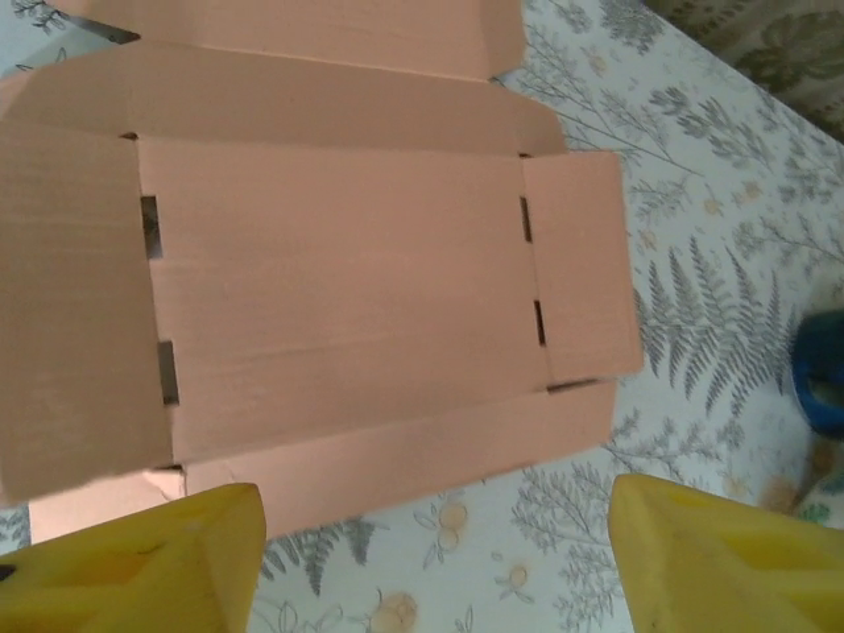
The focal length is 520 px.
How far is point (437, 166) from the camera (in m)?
0.205
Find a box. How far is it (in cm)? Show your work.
Pixel: (373, 284)
Edges: (9, 267), (628, 267)
Apparent size = 628 − 9 = 619 px
Physical size ≈ 21.9 cm
Distance = focal length × physical size ÷ apparent size = 520 × 21.9 ÷ 619 = 18.4 cm
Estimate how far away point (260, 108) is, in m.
0.179
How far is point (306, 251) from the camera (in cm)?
17.7
